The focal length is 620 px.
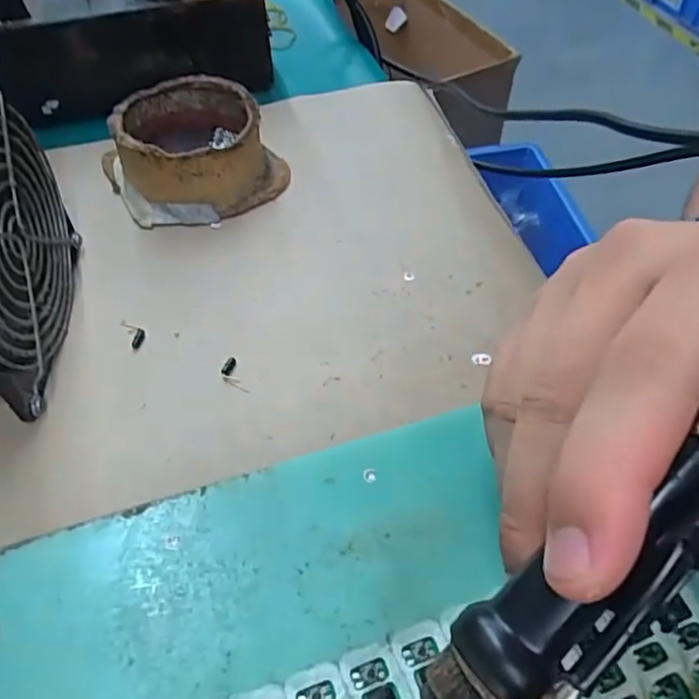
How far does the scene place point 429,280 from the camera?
31.9 centimetres

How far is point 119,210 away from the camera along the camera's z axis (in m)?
0.355

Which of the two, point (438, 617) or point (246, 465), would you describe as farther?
point (246, 465)

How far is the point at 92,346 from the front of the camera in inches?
11.76

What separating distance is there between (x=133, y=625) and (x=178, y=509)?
0.119ft

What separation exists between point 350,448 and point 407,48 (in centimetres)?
148.0

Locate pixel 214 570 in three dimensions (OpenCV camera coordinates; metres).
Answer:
(-0.042, 0.069, 0.194)

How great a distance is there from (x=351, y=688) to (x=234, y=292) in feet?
0.637

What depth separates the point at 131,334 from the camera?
0.987 ft

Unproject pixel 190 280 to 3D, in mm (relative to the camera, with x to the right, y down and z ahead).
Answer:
(-84, -37, 323)

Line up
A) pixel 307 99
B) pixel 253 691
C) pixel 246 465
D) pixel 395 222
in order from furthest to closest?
pixel 307 99 > pixel 395 222 > pixel 246 465 > pixel 253 691

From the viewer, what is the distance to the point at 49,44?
0.368m

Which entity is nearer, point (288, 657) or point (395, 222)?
point (288, 657)

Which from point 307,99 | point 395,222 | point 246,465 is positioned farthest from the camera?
point 307,99

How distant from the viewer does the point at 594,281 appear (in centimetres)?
16.8

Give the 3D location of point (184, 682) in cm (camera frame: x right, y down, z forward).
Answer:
(-4.6, 9.3, 17.5)

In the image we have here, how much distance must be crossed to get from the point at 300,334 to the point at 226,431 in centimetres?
6.0

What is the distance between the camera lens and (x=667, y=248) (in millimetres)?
158

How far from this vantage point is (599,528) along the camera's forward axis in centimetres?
12.4

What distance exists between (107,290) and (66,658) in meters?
0.195

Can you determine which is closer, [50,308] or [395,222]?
[50,308]

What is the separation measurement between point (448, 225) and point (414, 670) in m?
0.241

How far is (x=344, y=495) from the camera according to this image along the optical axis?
215 mm
